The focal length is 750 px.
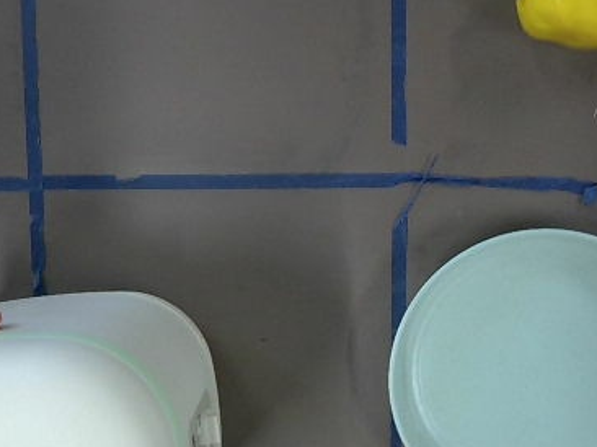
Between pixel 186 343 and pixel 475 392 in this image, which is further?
pixel 475 392

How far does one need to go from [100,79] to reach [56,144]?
5.3 cm

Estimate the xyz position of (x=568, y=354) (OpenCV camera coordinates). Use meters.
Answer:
(0.178, 0.087, 0.490)

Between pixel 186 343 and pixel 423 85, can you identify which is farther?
pixel 423 85

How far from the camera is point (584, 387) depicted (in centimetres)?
49.2

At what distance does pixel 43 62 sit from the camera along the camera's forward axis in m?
0.51

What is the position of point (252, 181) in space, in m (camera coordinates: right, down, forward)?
(-0.031, -0.028, 0.504)

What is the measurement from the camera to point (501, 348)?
0.49 meters

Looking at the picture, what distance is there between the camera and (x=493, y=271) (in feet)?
1.58

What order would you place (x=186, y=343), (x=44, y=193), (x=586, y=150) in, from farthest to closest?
(x=44, y=193), (x=586, y=150), (x=186, y=343)

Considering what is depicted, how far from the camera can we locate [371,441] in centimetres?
51.8

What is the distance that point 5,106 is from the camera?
20.14 inches

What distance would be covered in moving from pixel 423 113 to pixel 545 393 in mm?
203

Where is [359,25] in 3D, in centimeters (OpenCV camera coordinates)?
(4.0, -12.9, 48.6)

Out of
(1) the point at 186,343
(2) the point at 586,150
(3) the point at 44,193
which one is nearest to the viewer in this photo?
(1) the point at 186,343

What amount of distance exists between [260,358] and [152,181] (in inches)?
5.49

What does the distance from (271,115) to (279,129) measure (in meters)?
0.01

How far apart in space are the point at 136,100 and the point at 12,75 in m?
0.08

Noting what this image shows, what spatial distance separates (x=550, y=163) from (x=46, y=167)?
335 millimetres

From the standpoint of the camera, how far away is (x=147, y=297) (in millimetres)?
482

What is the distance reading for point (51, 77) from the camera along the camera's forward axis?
0.51 metres

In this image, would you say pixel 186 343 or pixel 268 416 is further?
pixel 268 416

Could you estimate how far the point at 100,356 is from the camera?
358mm
